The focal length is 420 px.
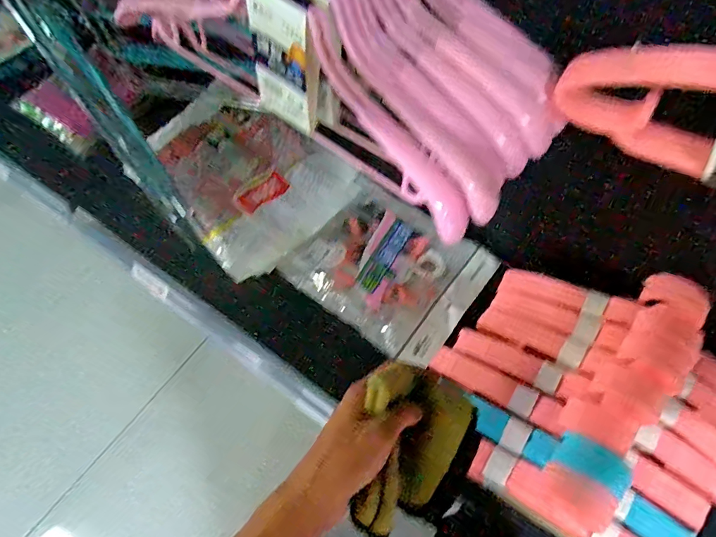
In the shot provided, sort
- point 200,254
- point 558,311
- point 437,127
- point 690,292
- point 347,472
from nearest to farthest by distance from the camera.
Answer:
point 347,472 < point 437,127 < point 690,292 < point 558,311 < point 200,254

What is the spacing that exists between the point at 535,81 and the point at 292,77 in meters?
0.239

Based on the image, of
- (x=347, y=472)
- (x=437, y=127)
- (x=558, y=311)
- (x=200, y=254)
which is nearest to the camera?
(x=347, y=472)

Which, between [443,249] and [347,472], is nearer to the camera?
[347,472]

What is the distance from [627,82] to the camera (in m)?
0.363

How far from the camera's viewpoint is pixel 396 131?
15.48 inches

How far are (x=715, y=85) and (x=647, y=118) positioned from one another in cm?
5.3

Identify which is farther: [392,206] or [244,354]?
[392,206]

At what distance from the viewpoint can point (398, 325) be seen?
2.335 ft

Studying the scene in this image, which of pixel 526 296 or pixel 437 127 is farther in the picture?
pixel 526 296

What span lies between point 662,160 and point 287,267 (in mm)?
575

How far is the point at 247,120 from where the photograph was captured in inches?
34.54

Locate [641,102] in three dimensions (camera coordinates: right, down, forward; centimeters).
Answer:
(25.7, -15.1, 36.5)

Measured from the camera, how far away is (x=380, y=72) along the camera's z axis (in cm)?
37.9

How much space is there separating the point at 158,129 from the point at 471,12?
676 millimetres

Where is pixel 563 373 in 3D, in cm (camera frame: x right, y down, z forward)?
(29.3, 15.0, 58.2)

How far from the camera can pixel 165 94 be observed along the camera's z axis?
0.856m

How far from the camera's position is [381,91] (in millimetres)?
379

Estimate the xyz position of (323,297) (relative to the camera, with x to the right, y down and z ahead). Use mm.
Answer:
(-58, 49, 731)

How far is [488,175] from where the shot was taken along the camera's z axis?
1.345 ft

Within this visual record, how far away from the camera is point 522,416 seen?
1.825ft

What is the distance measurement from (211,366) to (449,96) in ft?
1.623

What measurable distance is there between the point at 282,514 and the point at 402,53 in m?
0.392
